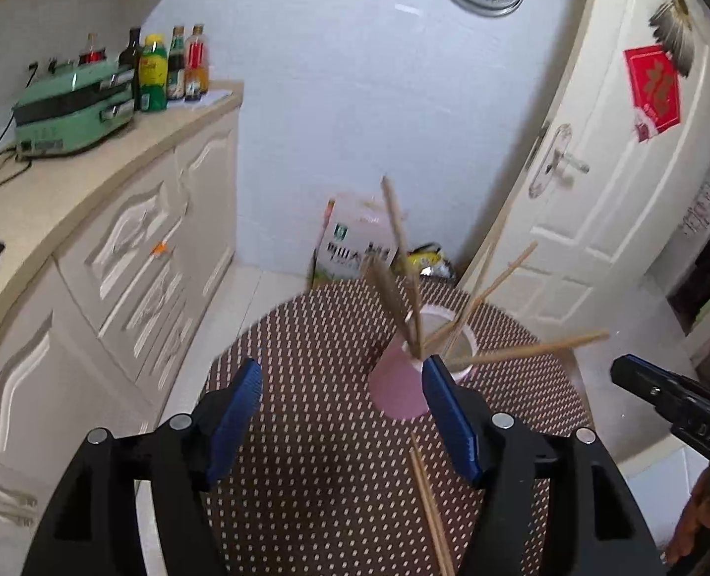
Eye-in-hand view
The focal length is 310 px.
camera distance: the spot at (117, 83) less than the spot at (562, 247)?
=> yep
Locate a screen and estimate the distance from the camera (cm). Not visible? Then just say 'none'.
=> none
Tell me how far into the scene the brown dotted mat at (310, 497) sits, measured from the camera. (in cm) Reply in plain English. Not visible? Then just say 'none'.
=> Around 23.7 cm.
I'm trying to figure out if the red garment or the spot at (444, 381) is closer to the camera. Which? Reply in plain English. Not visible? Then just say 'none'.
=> none
Locate the pink cup and estimate the distance from the camera (cm). Not visible? Then just say 'none'.
=> (399, 389), 27.7 cm
Locate a cream counter with one point. Not visible? Then just say 'none'.
=> (91, 175)
